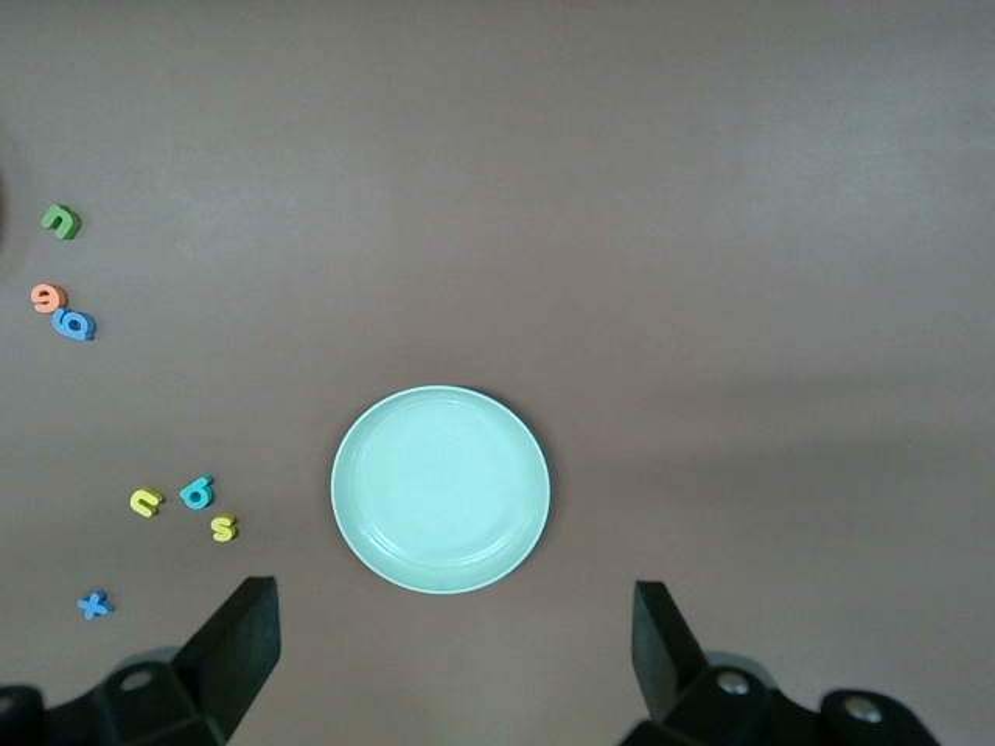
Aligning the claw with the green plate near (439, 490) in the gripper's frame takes 1.7 inches left and 3.7 inches down.
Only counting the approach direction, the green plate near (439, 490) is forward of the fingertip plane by 15.5 inches.
